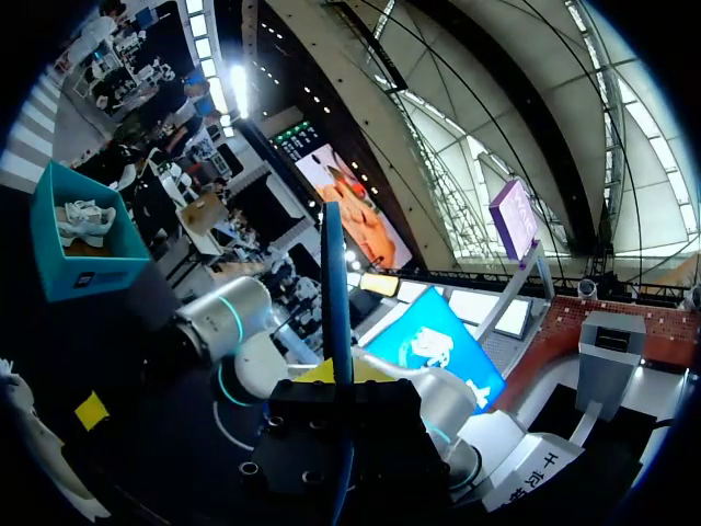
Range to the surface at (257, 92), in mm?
5168 mm
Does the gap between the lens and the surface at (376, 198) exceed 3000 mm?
yep
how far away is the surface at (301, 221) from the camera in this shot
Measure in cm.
596.2 cm
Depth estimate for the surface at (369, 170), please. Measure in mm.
6221 mm
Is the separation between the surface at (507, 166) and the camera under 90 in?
nope
